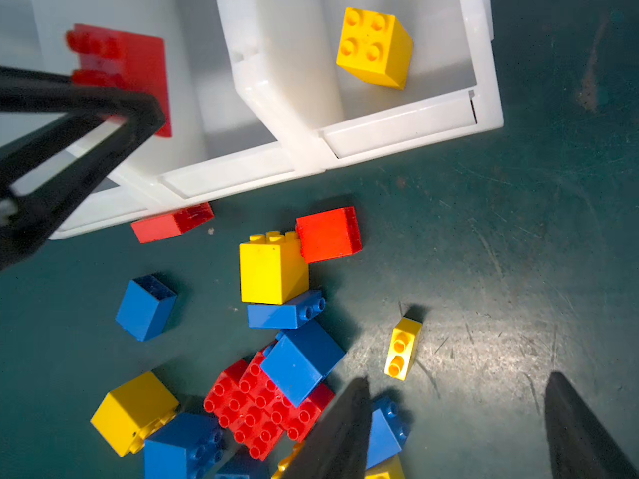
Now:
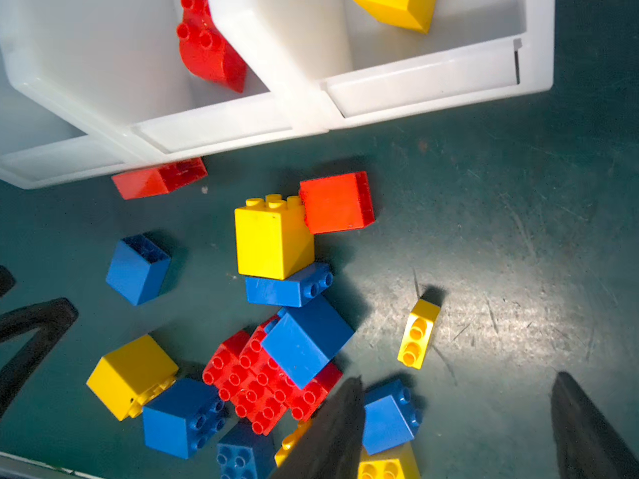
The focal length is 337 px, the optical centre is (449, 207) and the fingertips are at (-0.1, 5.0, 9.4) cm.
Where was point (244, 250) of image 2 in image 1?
[247, 279]
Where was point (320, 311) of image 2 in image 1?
[314, 333]
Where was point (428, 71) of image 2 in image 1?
[404, 118]
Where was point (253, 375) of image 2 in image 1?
[251, 400]
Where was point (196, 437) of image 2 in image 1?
[195, 467]
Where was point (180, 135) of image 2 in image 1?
[198, 182]
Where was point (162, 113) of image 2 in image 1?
[185, 164]
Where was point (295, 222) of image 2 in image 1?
[292, 253]
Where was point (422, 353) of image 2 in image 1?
[405, 365]
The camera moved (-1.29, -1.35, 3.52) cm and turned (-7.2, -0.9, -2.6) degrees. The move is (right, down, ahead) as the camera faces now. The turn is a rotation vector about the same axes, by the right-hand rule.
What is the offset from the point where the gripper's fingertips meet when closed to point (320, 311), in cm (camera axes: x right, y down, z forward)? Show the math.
In image 1: (314, 333)
Lens distortion: small
With the camera's turn undone = (314, 333) rotated by (7.2, 0.9, 2.6) degrees = (320, 280)
Parallax in y = 280 - 311 = -31 px
Pixels from centre = 280 - 207 = 73 px
Depth = (focal length × move down - pixels from centre × move ahead) / parallax = (337 × (-1.35) - 73 × 3.52) / (-31) = (-454.95 - 256.96) / (-31) = -711.91 / (-31) = 23.0 cm
Right of the camera ≈ -8.8 cm
Down from the camera ≈ 6.7 cm
Offset = (right, down, depth) - fingertips = (-8.8, 6.7, 23.0) - (-0.1, 5.0, 9.4) = (-8.7, 1.7, 13.6) cm
Between the fingers? no
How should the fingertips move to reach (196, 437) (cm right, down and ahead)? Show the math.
In image 1: (195, 467)
Lens distortion: small
With the camera's turn undone = (195, 467) rotated by (7.2, 0.9, 2.6) degrees = (213, 393)
Parallax in y = 393 - 437 = -44 px
Pixels from centre = 393 - 207 = 186 px
Depth = (focal length × move down - pixels from centre × move ahead) / parallax = (337 × (-1.35) - 186 × 3.52) / (-44) = (-454.95 - 654.72) / (-44) = -1109.67 / (-44) = 25.2 cm
Right of the camera ≈ -19.0 cm
Down from the camera ≈ 16.2 cm
Offset = (right, down, depth) - fingertips = (-19.0, 16.2, 25.2) - (-0.1, 5.0, 9.4) = (-18.9, 11.2, 15.8) cm
Between the fingers? no
